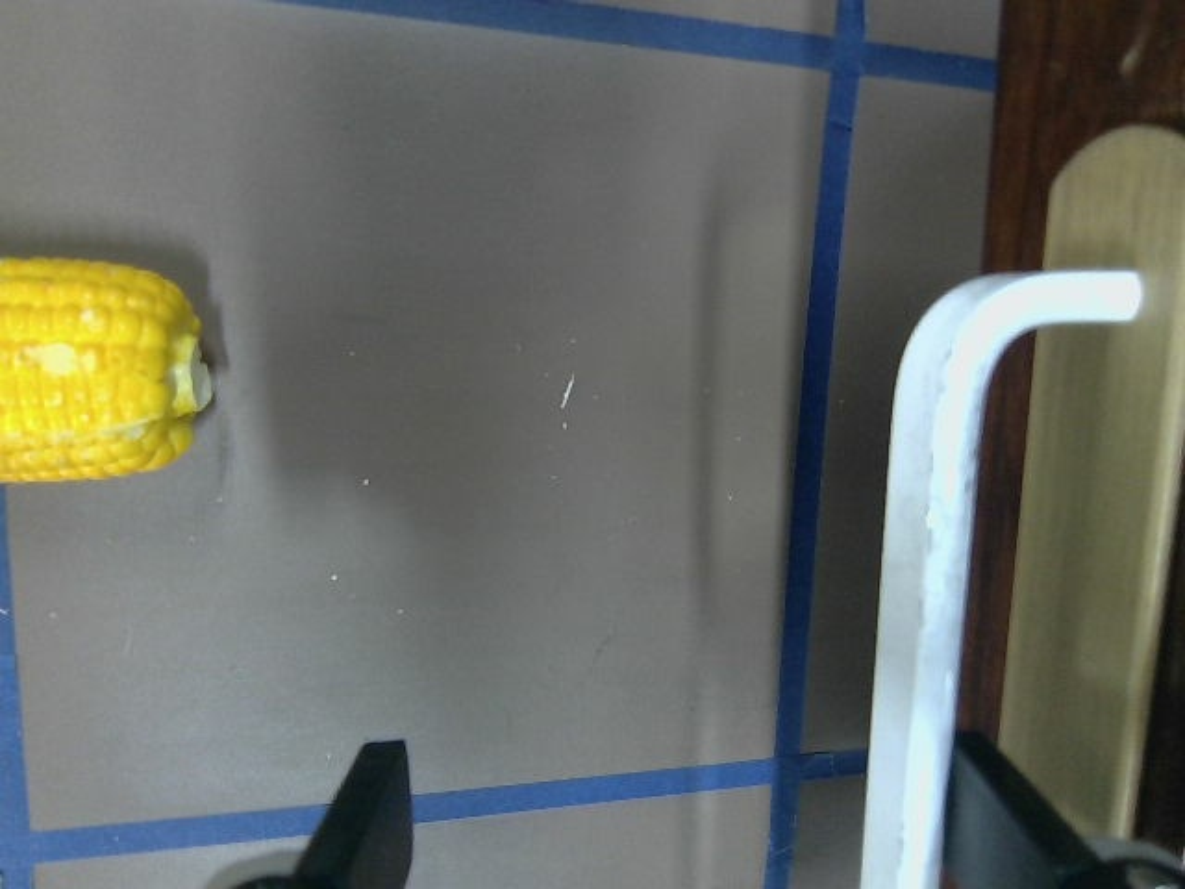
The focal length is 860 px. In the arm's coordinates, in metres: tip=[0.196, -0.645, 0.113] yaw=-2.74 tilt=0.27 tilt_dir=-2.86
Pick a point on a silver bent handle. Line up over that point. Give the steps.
Silver bent handle: pixel (956, 347)
Spot straight below the gripper: (543, 581)
Offset right in the picture: about 0.034 m
Offset up in the picture: about 0.076 m
Picture right, in the arm's axes = (cos(yaw), sin(yaw)) = (cos(-2.74), sin(-2.74)) = (-0.920, -0.391)
Picture up, in the arm's axes = (-sin(yaw), cos(yaw)) = (0.391, -0.920)
Move = offset right * picture right + offset up * picture up = 0.034 * (-0.920, -0.391) + 0.076 * (0.391, -0.920) = (-0.002, -0.083) m
Target = tip + move = (0.196, -0.645) + (-0.002, -0.083) = (0.194, -0.728) m
Length of the move = sqrt((-0.002)^2 + (-0.083)^2) = 0.083 m
Lined up to begin with (within 0.02 m)? 0.083 >= 0.02, so no
